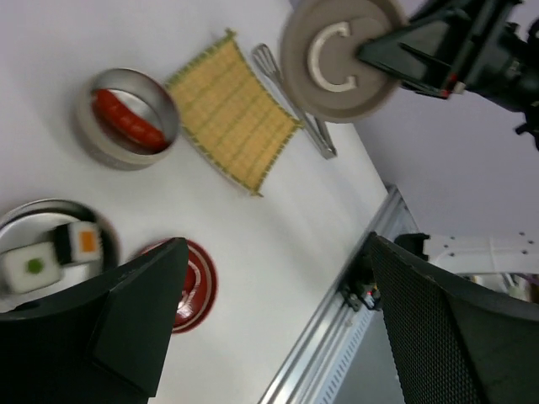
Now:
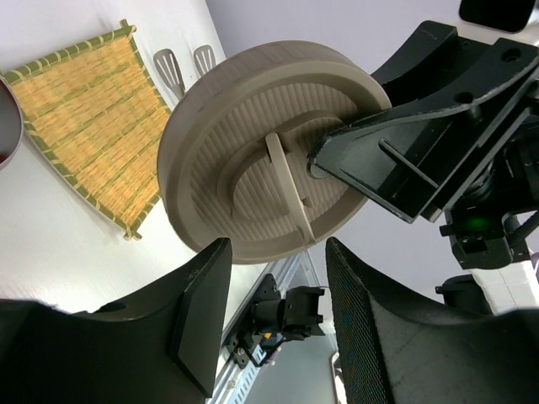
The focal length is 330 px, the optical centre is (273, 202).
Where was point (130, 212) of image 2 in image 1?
[252, 178]
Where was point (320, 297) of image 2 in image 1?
[425, 240]
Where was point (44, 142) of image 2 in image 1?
[190, 131]
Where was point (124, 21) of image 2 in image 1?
[227, 29]
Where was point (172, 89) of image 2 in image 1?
[269, 76]
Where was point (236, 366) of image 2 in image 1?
[350, 309]
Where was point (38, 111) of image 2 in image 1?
[183, 109]
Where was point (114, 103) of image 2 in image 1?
[229, 96]
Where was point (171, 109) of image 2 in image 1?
[270, 94]
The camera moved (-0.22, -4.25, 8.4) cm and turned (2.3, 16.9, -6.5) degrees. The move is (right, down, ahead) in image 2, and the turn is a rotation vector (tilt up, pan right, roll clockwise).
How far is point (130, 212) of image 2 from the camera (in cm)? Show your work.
In image 1: (252, 178)
Lens distortion: small
Without the rotation = (252, 178) rotated by (-2.3, -16.9, 6.5) degrees = (152, 182)
Parallax in y = 182 - 212 = -30 px
Pixels from centre = 182 - 202 = -20 px
Depth = (focal length · move down - pixels from centre · move ahead) / parallax = (330 · (-4.25) - (-20) · 8.4) / (-30) = (-1402.5 - (-168)) / (-30) = -1234.5 / (-30) = 41.1 cm
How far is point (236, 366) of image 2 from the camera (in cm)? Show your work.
In image 1: (350, 309)
Lens distortion: small
Without the rotation = (350, 309) rotated by (-2.3, -16.9, 6.5) degrees = (239, 324)
Parallax in y = 324 - 366 = -42 px
Pixels from centre = 324 - 202 = 122 px
Depth = (focal length · move down - pixels from centre · move ahead) / parallax = (330 · (-4.25) - 122 · 8.4) / (-42) = (-1402.5 - 1024.8) / (-42) = -2427.3 / (-42) = 57.8 cm
